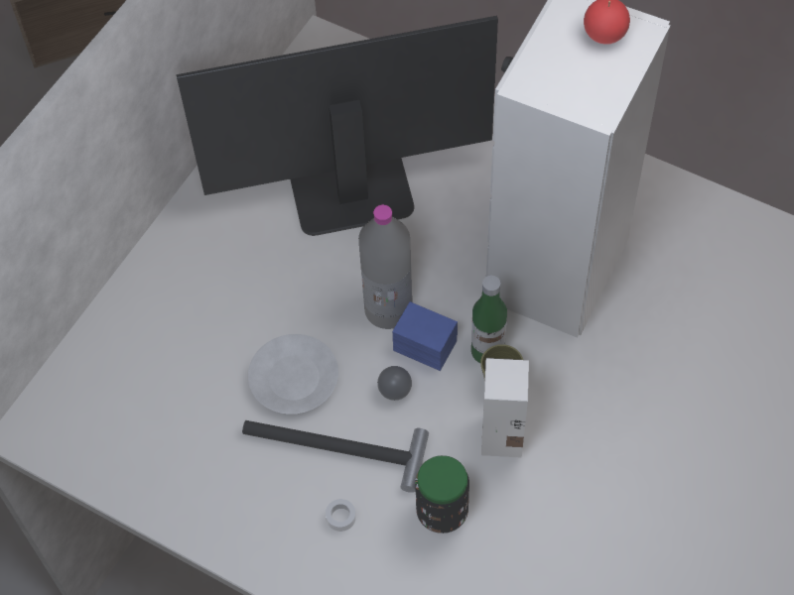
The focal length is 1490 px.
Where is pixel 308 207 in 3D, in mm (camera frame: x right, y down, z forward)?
(-169, -171, 2830)

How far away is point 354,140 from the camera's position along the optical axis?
8.769 ft

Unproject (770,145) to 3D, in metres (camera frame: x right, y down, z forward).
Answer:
(0.997, -0.407, 3.966)

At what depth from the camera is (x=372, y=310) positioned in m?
2.661

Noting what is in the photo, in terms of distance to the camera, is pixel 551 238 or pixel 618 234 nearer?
pixel 551 238

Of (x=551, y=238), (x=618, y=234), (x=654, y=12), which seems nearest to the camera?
(x=551, y=238)

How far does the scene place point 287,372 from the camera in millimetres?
2654

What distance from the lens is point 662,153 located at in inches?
155.97

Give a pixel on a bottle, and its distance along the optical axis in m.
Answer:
(488,318), 2.527 m

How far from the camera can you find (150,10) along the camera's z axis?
2.491 metres

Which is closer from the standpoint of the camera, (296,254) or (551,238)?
(551,238)

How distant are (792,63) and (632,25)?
1.986 metres

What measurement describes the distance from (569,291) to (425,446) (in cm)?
36.6

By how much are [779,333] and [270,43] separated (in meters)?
1.140

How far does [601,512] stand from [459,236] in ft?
1.986

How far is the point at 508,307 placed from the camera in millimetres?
2708

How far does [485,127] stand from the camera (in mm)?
2770

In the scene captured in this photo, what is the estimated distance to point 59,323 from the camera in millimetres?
2667
